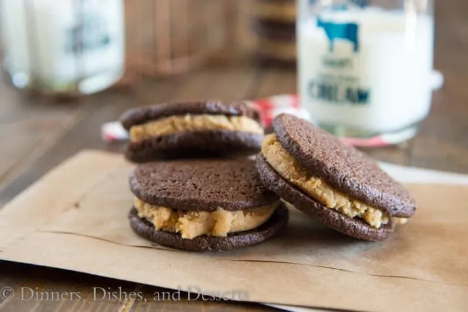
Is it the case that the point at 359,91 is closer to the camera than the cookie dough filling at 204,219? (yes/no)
No

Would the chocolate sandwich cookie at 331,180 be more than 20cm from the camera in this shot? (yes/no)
Yes

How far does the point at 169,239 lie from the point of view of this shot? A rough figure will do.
35cm

